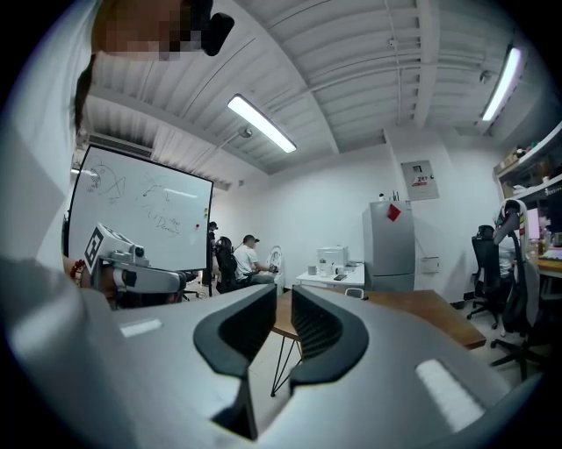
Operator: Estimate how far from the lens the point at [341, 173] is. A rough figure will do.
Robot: 7 feet
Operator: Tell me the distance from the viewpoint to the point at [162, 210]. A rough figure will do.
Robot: 3 feet
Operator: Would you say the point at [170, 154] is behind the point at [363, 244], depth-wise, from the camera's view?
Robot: yes
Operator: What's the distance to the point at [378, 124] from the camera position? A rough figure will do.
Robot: 5 feet
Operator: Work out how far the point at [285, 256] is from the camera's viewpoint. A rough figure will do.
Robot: 9 feet
